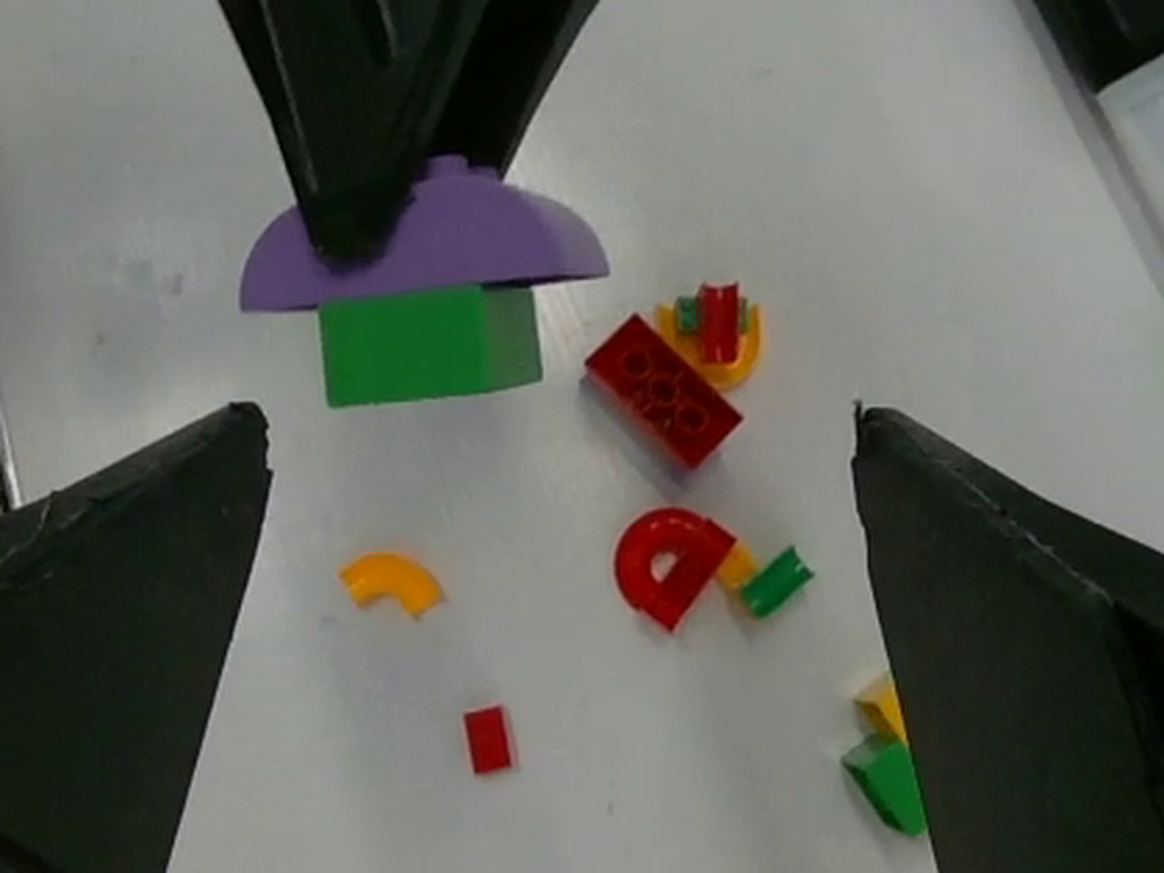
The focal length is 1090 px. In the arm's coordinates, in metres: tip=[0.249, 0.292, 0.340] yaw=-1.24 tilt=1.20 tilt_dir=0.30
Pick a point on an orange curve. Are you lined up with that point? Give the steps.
Orange curve: at (394, 586)
Going straight down, the gripper lands at: (527, 589)
Error right in the image ≈ -0.055 m
Error up in the image ≈ 0.000 m
Image right, in the arm's axes = (cos(yaw), sin(yaw)) = (cos(-1.24), sin(-1.24)) = (0.325, -0.946)
Image up, in the arm's axes = (-sin(yaw), cos(yaw)) = (0.946, 0.325)
Move = error right × image right + error up × image up = -0.055 × (0.325, -0.946) + 0.000 × (0.946, 0.325) = (-0.018, 0.052) m
Goal = tip + move = (0.249, 0.292) + (-0.018, 0.052) = (0.231, 0.344) m
Length of the move = √((-0.018)² + 0.052²) = 0.055 m
Lined up (within 0.02 m)? 0.055 ≥ 0.02, so no
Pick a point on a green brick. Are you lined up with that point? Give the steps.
Green brick: at (425, 339)
Going straight down, the gripper lands at: (527, 589)
Error right in the image ≈ -0.022 m
Error up in the image ≈ 0.023 m
Image right, in the arm's axes = (cos(yaw), sin(yaw)) = (cos(-1.24), sin(-1.24)) = (0.325, -0.946)
Image up, in the arm's axes = (-sin(yaw), cos(yaw)) = (0.946, 0.325)
Move = error right × image right + error up × image up = -0.022 × (0.325, -0.946) + 0.023 × (0.946, 0.325) = (0.015, 0.028) m
Goal = tip + move = (0.249, 0.292) + (0.015, 0.028) = (0.264, 0.320) m
Length of the move = √(0.015² + 0.028²) = 0.032 m
Lined up (within 0.02 m)? 0.032 ≥ 0.02, so no
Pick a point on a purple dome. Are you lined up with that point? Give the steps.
Purple dome: at (419, 242)
Going straight down, the gripper lands at: (527, 589)
Error right in the image ≈ -0.023 m
Error up in the image ≈ 0.040 m
Image right, in the arm's axes = (cos(yaw), sin(yaw)) = (cos(-1.24), sin(-1.24)) = (0.325, -0.946)
Image up, in the arm's axes = (-sin(yaw), cos(yaw)) = (0.946, 0.325)
Move = error right × image right + error up × image up = -0.023 × (0.325, -0.946) + 0.040 × (0.946, 0.325) = (0.030, 0.035) m
Goal = tip + move = (0.249, 0.292) + (0.030, 0.035) = (0.279, 0.327) m
Length of the move = √(0.030² + 0.035²) = 0.046 m
Lined up (within 0.02 m)? 0.046 ≥ 0.02, so no
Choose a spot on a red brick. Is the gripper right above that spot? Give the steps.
Red brick: at (663, 392)
Going straight down, the gripper lands at: (527, 589)
Error right in the image ≈ 0.055 m
Error up in the image ≈ 0.080 m
Image right, in the arm's axes = (cos(yaw), sin(yaw)) = (cos(-1.24), sin(-1.24)) = (0.325, -0.946)
Image up, in the arm's axes = (-sin(yaw), cos(yaw)) = (0.946, 0.325)
Move = error right × image right + error up × image up = 0.055 × (0.325, -0.946) + 0.080 × (0.946, 0.325) = (0.094, -0.026) m
Goal = tip + move = (0.249, 0.292) + (0.094, -0.026) = (0.343, 0.266) m
Length of the move = √(0.094² + (-0.026)²) = 0.098 m
Lined up (within 0.02 m)? 0.098 ≥ 0.02, so no
